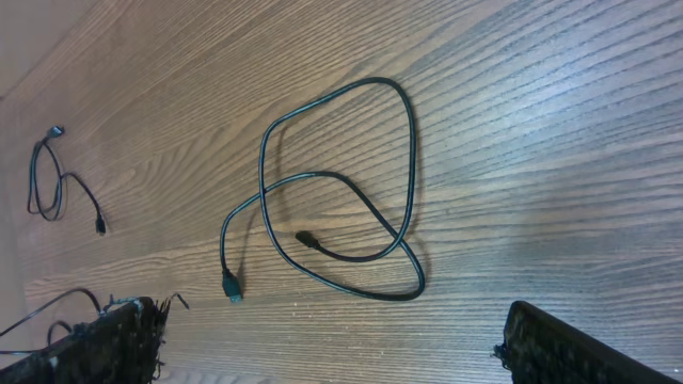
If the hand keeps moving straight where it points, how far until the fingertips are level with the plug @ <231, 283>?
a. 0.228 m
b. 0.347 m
a.
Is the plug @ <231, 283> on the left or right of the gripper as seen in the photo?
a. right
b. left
b.
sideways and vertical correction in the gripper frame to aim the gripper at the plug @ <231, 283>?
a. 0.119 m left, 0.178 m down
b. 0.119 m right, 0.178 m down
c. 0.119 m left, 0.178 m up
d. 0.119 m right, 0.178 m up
a.
